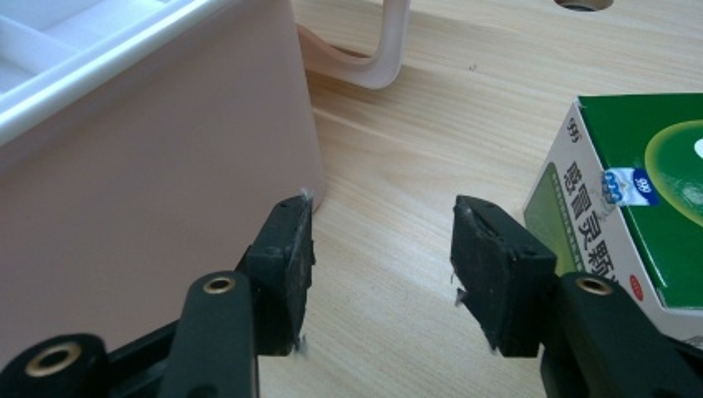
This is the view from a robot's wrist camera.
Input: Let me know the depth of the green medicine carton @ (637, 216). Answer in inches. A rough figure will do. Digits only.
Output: 4
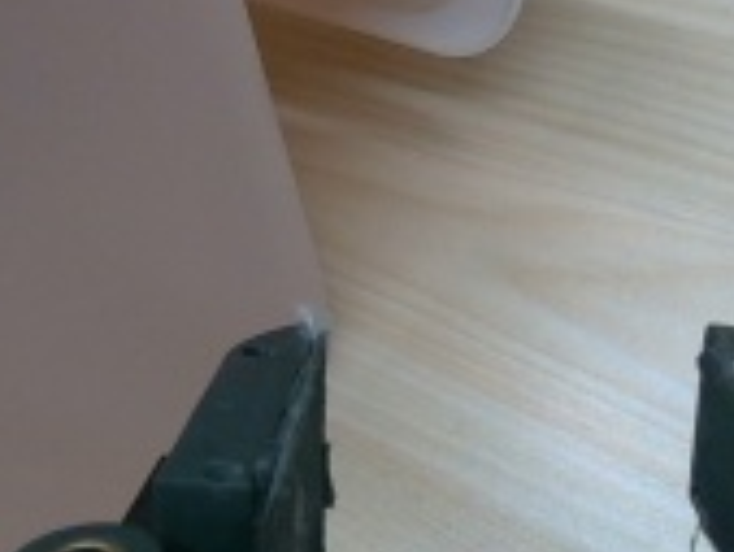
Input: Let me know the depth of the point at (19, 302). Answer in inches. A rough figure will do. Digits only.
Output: 5
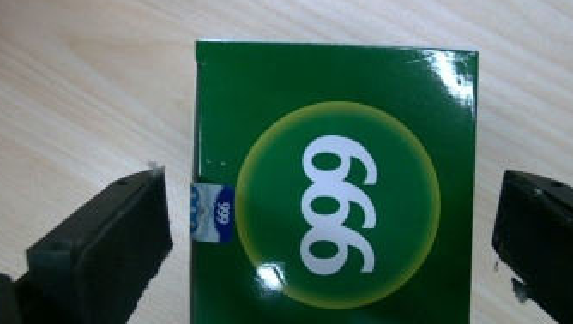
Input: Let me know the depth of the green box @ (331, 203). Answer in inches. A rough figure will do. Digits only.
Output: 4
